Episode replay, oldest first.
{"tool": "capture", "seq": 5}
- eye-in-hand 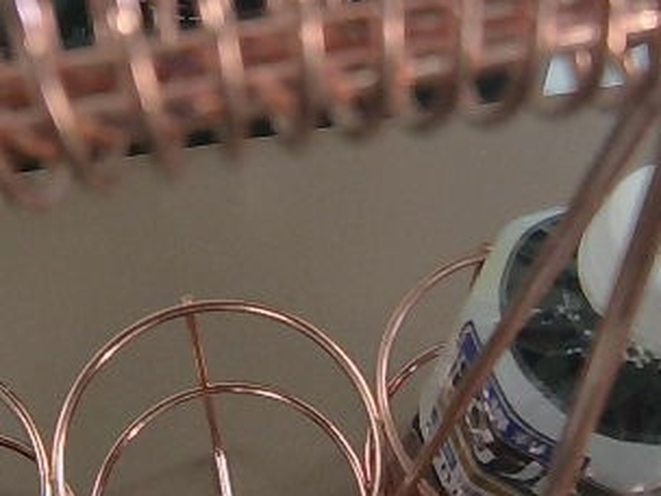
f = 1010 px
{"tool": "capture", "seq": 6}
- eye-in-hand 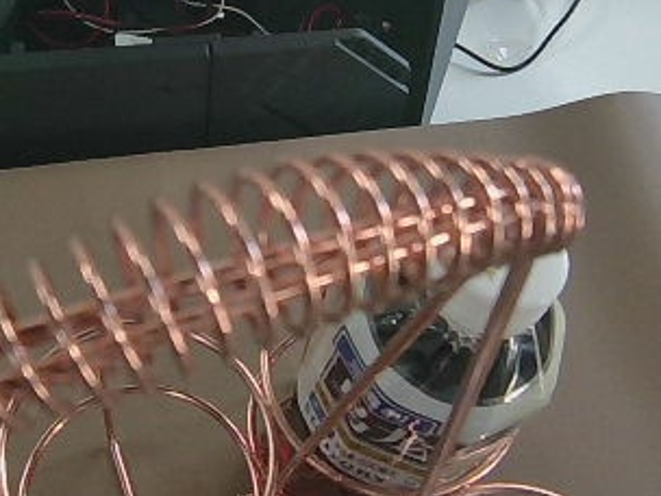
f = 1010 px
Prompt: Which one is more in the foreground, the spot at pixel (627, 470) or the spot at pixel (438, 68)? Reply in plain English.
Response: Going with the spot at pixel (627, 470).

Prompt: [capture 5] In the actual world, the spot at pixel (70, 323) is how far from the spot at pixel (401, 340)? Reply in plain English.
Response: I'd say 13.3 centimeters.

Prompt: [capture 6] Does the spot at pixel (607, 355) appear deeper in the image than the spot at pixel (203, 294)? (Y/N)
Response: Y

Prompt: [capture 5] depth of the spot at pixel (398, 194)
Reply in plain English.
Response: 44.4 centimeters.

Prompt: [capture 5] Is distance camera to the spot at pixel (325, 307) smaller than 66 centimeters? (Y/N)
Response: Y

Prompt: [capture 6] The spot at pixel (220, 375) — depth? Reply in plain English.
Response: I'd say 45.0 centimeters.

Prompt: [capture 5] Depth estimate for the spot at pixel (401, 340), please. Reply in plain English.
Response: 40.9 centimeters or so.

